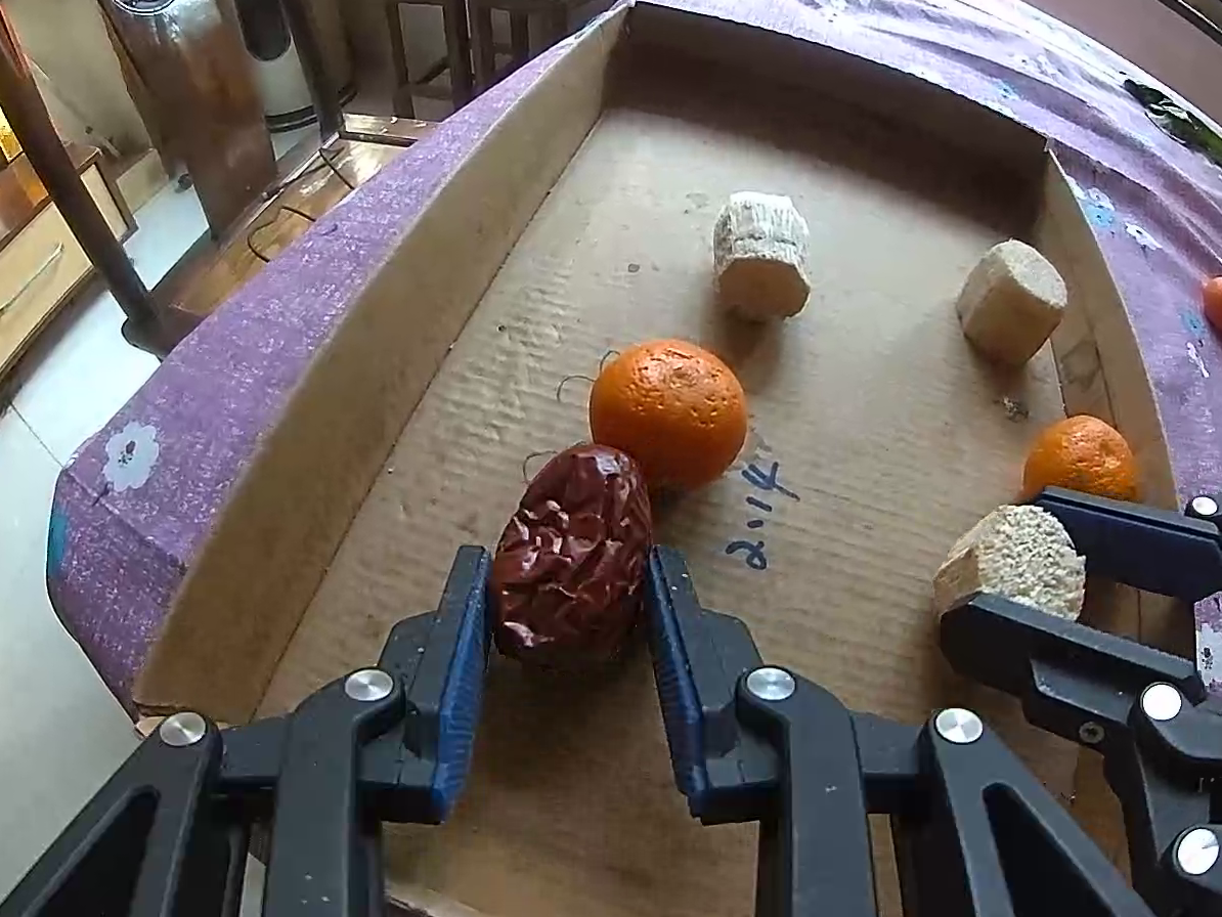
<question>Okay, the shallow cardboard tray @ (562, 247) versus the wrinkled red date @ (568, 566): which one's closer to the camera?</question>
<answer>The wrinkled red date</answer>
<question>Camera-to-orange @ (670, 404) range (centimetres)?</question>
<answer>12.7cm</answer>
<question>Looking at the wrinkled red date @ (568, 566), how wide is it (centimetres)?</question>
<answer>2.7cm</answer>
